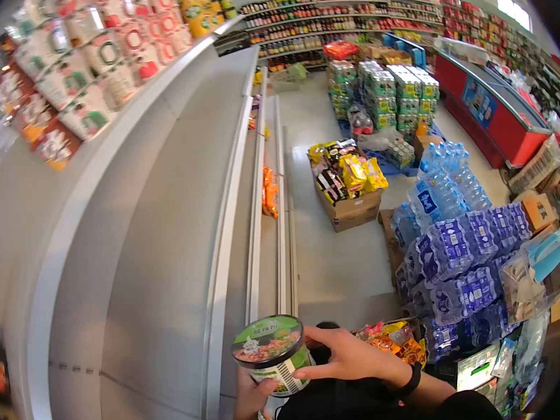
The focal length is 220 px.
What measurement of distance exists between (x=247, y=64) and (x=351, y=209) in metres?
1.206

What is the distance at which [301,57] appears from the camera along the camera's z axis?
3354 millimetres

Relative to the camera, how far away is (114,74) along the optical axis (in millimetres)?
341

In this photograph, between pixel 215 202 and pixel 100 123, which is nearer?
pixel 100 123

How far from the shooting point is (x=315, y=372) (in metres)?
0.251

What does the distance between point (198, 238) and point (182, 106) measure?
2.947 feet

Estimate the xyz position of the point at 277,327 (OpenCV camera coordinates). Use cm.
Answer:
(-0.2, 18.3, 31.0)

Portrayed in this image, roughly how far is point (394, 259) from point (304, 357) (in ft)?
4.768

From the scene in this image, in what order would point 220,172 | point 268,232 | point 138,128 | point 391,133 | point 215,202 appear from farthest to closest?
1. point 391,133
2. point 268,232
3. point 138,128
4. point 220,172
5. point 215,202

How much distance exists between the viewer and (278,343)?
26.8cm

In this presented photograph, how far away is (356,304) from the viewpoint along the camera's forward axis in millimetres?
1330

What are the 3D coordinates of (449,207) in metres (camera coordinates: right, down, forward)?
(0.936, -0.019, 0.952)

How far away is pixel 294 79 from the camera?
324.3 cm

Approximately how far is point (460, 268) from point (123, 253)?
4.226 ft

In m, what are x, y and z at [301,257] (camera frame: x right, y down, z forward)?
(0.157, 0.349, 1.594)

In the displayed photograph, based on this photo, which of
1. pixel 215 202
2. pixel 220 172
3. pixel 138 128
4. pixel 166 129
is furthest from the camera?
pixel 166 129

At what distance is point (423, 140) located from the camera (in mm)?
1595

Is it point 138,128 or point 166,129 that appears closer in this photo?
point 138,128

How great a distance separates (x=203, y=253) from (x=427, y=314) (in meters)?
1.040

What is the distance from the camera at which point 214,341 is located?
390mm

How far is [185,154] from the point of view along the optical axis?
0.807 metres

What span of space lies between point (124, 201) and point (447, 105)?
3.378 metres

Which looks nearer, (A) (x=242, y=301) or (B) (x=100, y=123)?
(B) (x=100, y=123)
